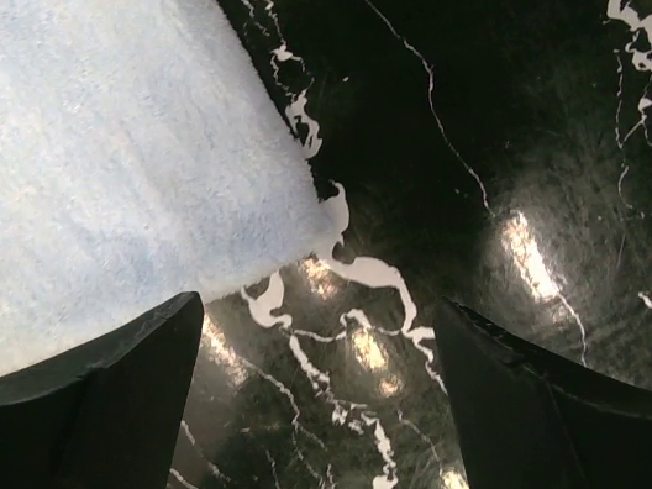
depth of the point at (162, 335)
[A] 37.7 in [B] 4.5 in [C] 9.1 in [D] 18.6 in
B
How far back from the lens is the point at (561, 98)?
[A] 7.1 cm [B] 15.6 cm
B
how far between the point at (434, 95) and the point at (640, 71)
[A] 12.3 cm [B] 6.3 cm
B
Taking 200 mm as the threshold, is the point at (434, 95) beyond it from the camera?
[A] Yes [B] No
B
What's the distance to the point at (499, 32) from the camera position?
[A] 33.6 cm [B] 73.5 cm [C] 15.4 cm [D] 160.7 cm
C
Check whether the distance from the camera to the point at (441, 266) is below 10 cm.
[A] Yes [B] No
B
